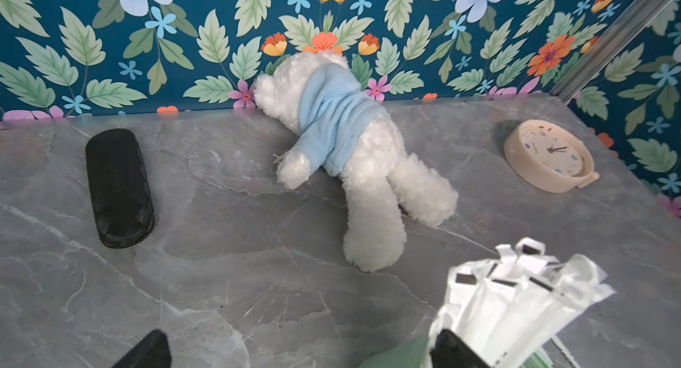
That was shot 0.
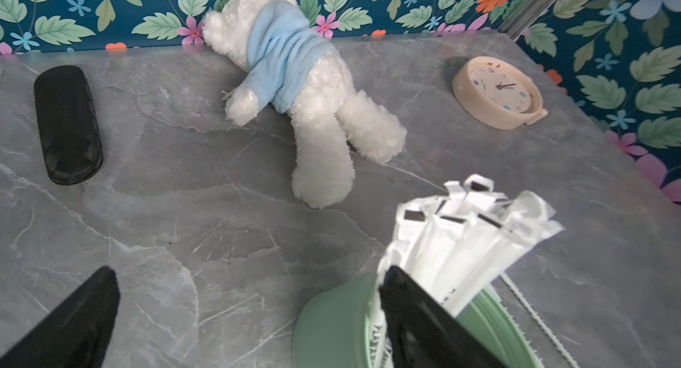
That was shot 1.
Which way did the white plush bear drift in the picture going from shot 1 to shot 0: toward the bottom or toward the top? Toward the bottom.
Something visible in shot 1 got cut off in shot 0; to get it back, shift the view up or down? Down.
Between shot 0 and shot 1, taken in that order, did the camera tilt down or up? Down.
